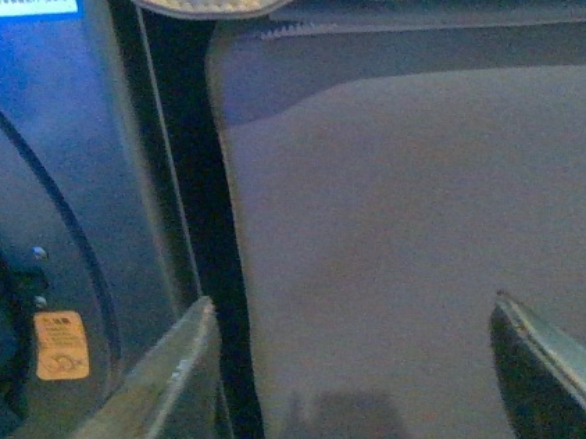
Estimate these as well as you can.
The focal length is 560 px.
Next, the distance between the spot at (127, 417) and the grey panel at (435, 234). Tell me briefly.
I'd say 24 centimeters.
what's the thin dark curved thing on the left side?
It looks like a cable or hose hanging down.
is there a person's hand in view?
No, no hand visible.
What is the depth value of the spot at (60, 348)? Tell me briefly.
36 centimeters, roughly.
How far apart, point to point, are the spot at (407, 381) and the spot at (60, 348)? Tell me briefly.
The distance is about 22 centimeters.
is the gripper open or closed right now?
It's open, with the two fingers wide apart.
